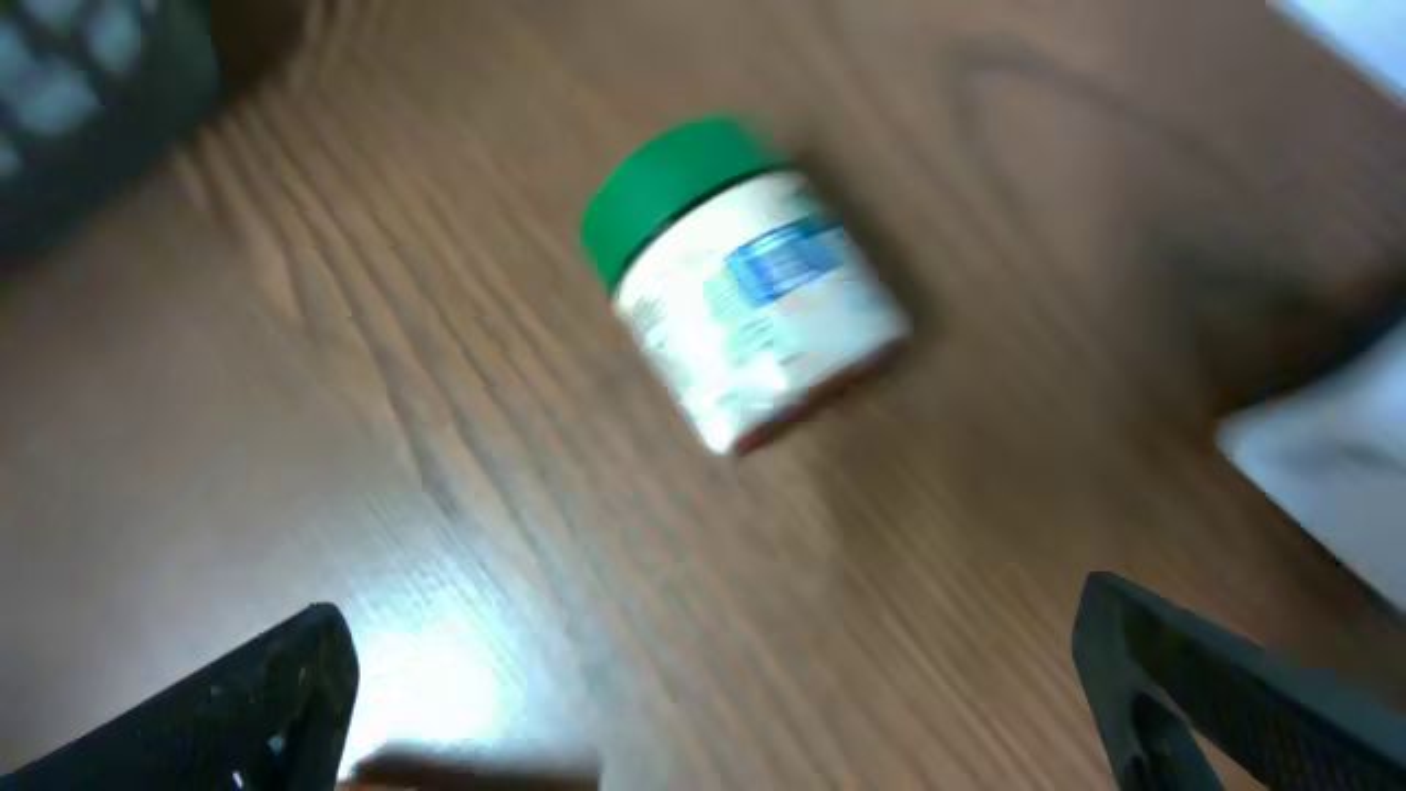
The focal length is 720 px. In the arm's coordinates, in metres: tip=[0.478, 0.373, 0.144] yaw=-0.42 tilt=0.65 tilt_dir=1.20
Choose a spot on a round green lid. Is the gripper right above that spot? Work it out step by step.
Round green lid: pixel (710, 152)
Where the gripper would land: (713, 595)
Offset right in the image ≈ 0.000 m
Offset up in the image ≈ 0.123 m
Image right, in the arm's axes = (cos(yaw), sin(yaw)) = (cos(-0.42), sin(-0.42)) = (0.913, -0.408)
Image up, in the arm's axes = (-sin(yaw), cos(yaw)) = (0.408, 0.913)
Move = offset right × image right + offset up × image up = 0.000 × (0.913, -0.408) + 0.123 × (0.408, 0.913) = (0.050, 0.112) m
New position = tip + move = (0.478, 0.373) + (0.050, 0.112) = (0.528, 0.485) m
Distance to move = √(0.050² + 0.112²) = 0.123 m
Lined up (within 0.02 m)? 0.123 ≥ 0.02, so no
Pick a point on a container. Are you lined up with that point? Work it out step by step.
Container: pixel (759, 310)
Where the gripper would land: (713, 595)
Offset right in the image ≈ 0.013 m
Offset up in the image ≈ 0.076 m
Image right, in the arm's axes = (cos(yaw), sin(yaw)) = (cos(-0.42), sin(-0.42)) = (0.913, -0.408)
Image up, in the arm's axes = (-sin(yaw), cos(yaw)) = (0.408, 0.913)
Move = offset right × image right + offset up × image up = 0.013 × (0.913, -0.408) + 0.076 × (0.408, 0.913) = (0.043, 0.064) m
New position = tip + move = (0.478, 0.373) + (0.043, 0.064) = (0.521, 0.437) m
Distance to move = √(0.043² + 0.064²) = 0.077 m
Lined up (within 0.02 m)? 0.077 ≥ 0.02, so no
